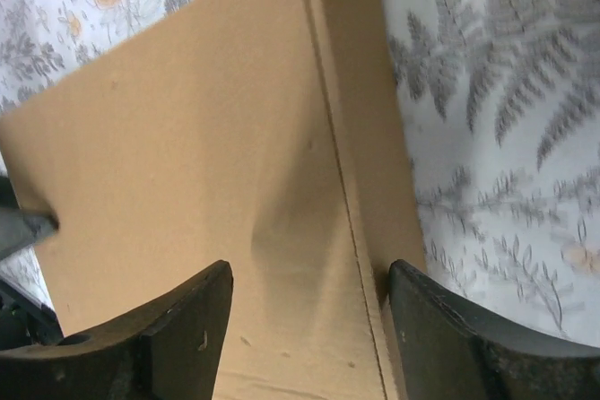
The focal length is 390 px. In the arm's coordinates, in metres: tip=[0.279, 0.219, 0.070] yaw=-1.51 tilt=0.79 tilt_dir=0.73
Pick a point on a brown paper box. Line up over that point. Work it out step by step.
Brown paper box: at (208, 150)
Where the gripper would land: (310, 266)
Offset right in the picture ≈ -0.049 m
Offset up in the picture ≈ 0.042 m
Picture right, in the arm's axes = (cos(yaw), sin(yaw)) = (cos(-1.51), sin(-1.51)) = (0.061, -0.998)
Picture up, in the arm's axes = (-sin(yaw), cos(yaw)) = (0.998, 0.061)
Move = offset right · picture right + offset up · picture up = -0.049 · (0.061, -0.998) + 0.042 · (0.998, 0.061) = (0.039, 0.051) m
New position = tip + move = (0.279, 0.219) + (0.039, 0.051) = (0.318, 0.270) m
Length of the move = √(0.039² + 0.051²) = 0.064 m
Lined up before moving (within 0.02 m)? 0.064 ≥ 0.02, so no
